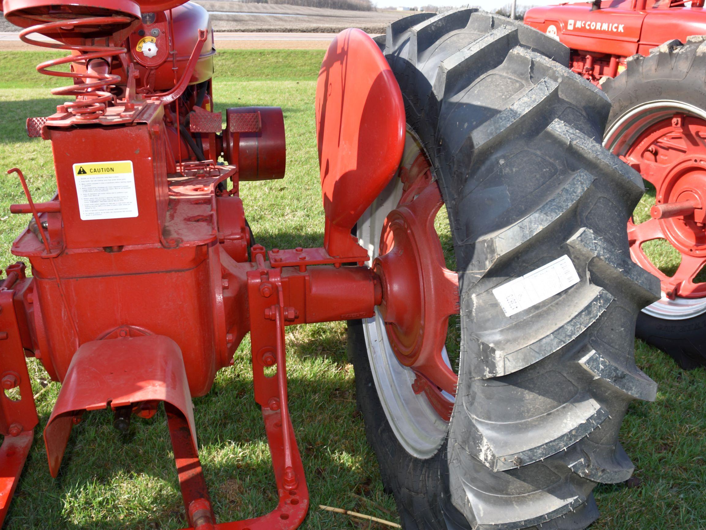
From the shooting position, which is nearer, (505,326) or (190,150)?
(505,326)

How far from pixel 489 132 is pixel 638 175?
35cm

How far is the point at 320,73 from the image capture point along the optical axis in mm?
2148

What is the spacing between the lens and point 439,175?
148 cm

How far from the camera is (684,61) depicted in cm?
286

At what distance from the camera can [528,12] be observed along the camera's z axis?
20.3 feet

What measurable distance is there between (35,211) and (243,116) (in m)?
1.75

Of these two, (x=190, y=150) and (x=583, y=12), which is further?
(x=583, y=12)

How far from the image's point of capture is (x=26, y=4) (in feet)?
4.22

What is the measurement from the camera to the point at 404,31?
76.0 inches

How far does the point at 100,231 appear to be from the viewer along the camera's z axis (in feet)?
4.85

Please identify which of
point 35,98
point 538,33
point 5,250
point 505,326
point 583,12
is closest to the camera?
point 505,326

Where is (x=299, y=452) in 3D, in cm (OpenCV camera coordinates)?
(-20, 72, 217)

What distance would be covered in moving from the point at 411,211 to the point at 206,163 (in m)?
1.05

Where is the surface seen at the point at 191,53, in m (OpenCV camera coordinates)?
(-0.82, -1.08, 2.88)

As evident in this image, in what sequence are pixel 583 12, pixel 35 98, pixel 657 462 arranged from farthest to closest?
pixel 35 98 > pixel 583 12 > pixel 657 462

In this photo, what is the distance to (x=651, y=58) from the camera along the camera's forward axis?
3076 mm

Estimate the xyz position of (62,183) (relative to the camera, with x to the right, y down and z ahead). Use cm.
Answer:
(-73, -20, 142)

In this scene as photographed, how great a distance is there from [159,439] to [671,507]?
2050mm

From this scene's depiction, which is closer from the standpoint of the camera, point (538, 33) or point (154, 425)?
point (538, 33)

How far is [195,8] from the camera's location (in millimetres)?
3118

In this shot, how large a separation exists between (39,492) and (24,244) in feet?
3.78

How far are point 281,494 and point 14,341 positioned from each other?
3.05 feet
